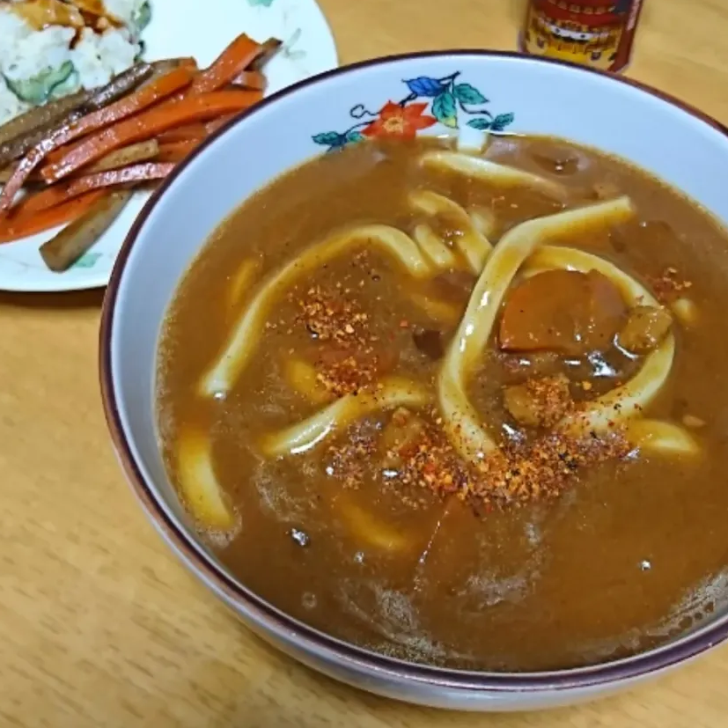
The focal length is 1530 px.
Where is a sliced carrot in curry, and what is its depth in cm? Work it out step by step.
Position in the image: (562, 312)
Opposite edges: (499, 323), (624, 304)
Size in the image = √((624 - 499)² + (323 - 304)²) = 126 px
Physical size ≈ 3.2 cm
Depth = focal length · physical size / size in the image = 1530 · 3.2 / 126 = 38.9 cm
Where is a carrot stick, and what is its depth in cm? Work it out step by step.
Position in the image: (150, 128)
Opposite edges: (16, 172), (259, 92)
Size in the image = √((259 - 16)² + (172 - 92)²) = 256 px
Physical size ≈ 8.0 cm
Depth = focal length · physical size / size in the image = 1530 · 8.0 / 256 = 47.8 cm
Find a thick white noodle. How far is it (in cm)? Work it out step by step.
Position in the image: (490, 305)
Opposite edges: (445, 426), (569, 209)
Size in the image = √((569 - 445)² + (426 - 209)²) = 250 px
Physical size ≈ 6.4 cm
Depth = focal length · physical size / size in the image = 1530 · 6.4 / 250 = 39.2 cm
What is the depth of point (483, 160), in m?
0.43
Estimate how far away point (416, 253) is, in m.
0.41
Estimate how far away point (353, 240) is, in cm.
41.0
